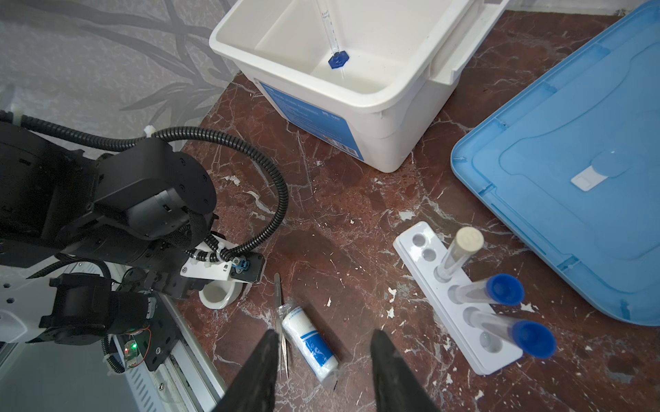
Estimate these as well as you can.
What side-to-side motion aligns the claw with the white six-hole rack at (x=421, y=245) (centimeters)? right: 11.6
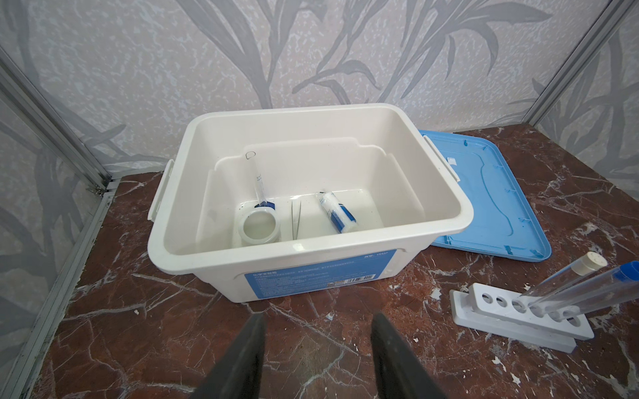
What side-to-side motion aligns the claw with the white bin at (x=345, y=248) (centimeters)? right: 2.8
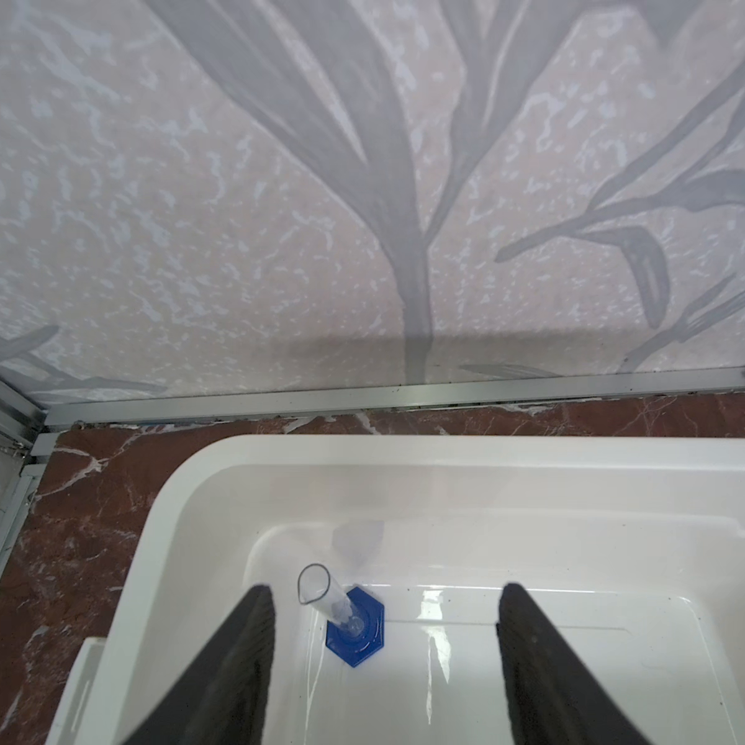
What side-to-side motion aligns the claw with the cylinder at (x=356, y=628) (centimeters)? left: 1.9
